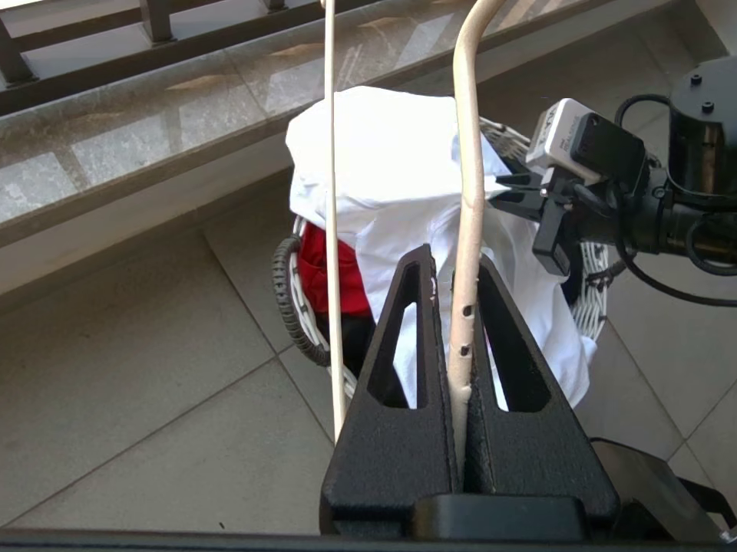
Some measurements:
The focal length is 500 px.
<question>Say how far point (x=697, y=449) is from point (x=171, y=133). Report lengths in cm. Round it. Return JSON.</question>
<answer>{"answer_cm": 113}</answer>
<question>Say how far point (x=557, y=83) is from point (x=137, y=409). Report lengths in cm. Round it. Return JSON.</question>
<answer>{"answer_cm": 104}</answer>
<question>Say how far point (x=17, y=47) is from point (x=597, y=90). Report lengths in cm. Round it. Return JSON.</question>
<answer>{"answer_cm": 111}</answer>
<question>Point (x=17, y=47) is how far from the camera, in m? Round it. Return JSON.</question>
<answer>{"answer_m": 0.42}</answer>
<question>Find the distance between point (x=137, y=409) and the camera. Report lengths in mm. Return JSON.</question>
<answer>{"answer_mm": 717}</answer>
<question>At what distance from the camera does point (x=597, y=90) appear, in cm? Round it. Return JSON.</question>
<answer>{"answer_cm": 113}</answer>
